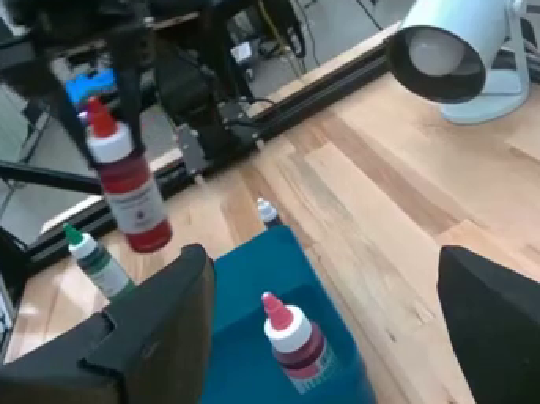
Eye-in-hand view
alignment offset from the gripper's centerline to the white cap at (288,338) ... 0.5 centimeters left / 14.9 centimeters down.
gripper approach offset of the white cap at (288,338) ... 16.6 centimeters.
